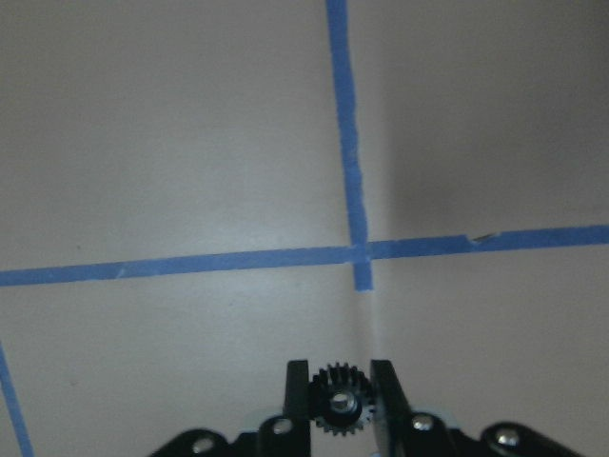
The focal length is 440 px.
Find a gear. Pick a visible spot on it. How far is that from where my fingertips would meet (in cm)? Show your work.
Where the fingertips would meet: at (338, 387), depth ~ 16.0 cm
Gear: at (341, 399), depth ~ 13.9 cm
Ahead = object depth - fingertip depth = 13.9 - 16.0 = -2.1 cm
Right of the fingertips ~ -0.1 cm
Down from the fingertips ~ -0.4 cm
Straight-line distance = sqrt(ahead**2 + right**2 + down**2) = sqrt((-2.1)**2 + (-0.1)**2 + (-0.4)**2) = 2.1 cm
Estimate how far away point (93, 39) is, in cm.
23.1
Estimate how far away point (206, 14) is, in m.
0.220
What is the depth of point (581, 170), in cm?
21.2
